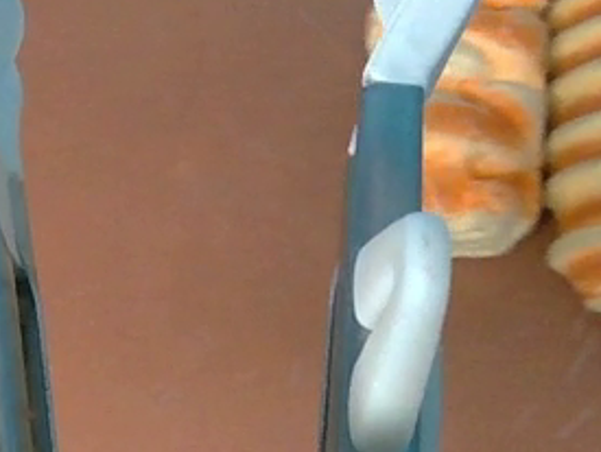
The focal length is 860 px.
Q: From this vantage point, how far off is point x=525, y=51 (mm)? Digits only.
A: 292
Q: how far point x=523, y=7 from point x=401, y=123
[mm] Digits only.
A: 229
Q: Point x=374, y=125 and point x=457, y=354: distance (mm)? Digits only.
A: 222
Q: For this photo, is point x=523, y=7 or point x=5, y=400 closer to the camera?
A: point x=5, y=400
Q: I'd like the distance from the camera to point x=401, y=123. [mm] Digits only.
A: 89
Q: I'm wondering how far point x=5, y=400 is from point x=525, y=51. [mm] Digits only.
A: 248
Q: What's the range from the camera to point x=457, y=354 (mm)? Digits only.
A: 300
